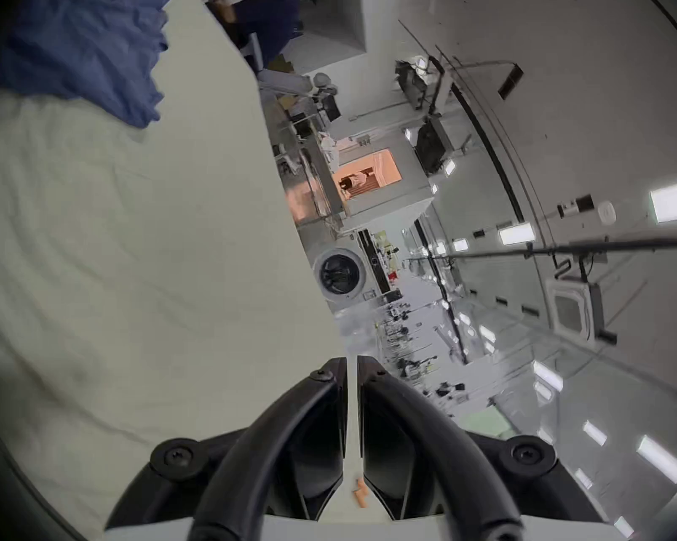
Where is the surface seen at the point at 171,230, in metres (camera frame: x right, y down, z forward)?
(-0.260, -0.056, 0.311)

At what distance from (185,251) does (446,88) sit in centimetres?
537.0

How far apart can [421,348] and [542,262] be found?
15.970ft

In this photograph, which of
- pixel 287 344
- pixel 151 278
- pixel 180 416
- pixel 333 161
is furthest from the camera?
pixel 333 161

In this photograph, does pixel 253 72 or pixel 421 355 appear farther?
pixel 421 355

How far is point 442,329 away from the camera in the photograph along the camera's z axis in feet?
25.219

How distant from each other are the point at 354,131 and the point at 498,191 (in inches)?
192.15

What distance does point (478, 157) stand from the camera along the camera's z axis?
6341 mm

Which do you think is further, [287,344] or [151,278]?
[287,344]

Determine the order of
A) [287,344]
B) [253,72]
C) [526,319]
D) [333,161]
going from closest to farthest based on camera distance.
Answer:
[287,344]
[253,72]
[333,161]
[526,319]

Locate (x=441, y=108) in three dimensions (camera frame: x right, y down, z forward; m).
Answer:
(2.287, -3.663, 4.242)

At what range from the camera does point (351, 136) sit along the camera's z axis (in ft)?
20.023

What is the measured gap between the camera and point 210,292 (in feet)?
1.193

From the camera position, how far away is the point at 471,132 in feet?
19.969

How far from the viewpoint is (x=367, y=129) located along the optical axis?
5.976m

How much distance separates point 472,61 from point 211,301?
7578 mm

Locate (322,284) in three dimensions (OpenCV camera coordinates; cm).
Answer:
(-13.9, 12.4, 212.1)

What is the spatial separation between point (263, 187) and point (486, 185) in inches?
323.99

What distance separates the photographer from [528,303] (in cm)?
648.3

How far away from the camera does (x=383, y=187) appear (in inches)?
265.32

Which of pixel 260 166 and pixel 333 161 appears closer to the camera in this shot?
pixel 260 166

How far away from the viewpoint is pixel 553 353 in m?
5.182

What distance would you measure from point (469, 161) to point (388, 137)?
3078 mm
